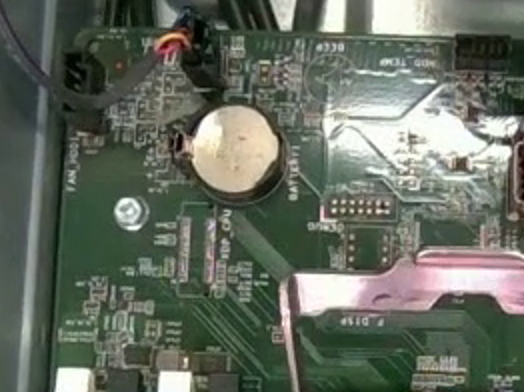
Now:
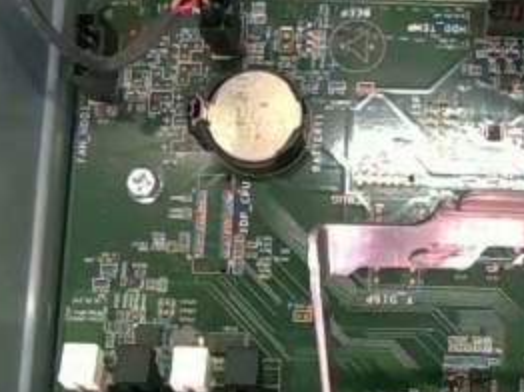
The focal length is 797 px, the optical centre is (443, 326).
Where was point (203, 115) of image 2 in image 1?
[185, 148]
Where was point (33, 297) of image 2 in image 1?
[27, 318]
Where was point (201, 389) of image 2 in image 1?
out of view
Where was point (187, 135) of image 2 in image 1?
[170, 165]
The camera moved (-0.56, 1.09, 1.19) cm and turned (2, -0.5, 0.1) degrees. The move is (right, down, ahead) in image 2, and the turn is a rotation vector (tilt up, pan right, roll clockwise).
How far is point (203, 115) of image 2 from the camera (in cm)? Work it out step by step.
Match in image 1: (185, 148)
Lens distortion: small
Corrected for the turn = (185, 148) rotated by (-2, 0.5, -0.1) degrees = (194, 178)
Parallax in y = 178 - 115 = 63 px
Pixels from centre = 178 - 326 = -148 px
Depth = (focal length * move down - pixels from centre * move ahead) / parallax = (797 * 1.09 - (-148) * 1.19) / 63 = (868.73 - (-176.12)) / 63 = 1044.85 / 63 = 16.6 cm
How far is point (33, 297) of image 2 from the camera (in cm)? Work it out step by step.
Match in image 1: (27, 318)
Lens distortion: small
Corrected for the turn = (27, 318) rotated by (-2, 0.5, -0.1) degrees = (36, 347)
Parallax in y = 347 - 297 = 50 px
Pixels from centre = 347 - 326 = 21 px
Depth = (focal length * move down - pixels from centre * move ahead) / parallax = (797 * 1.09 - 21 * 1.19) / 50 = (868.73 - 24.99) / 50 = 843.74 / 50 = 16.9 cm
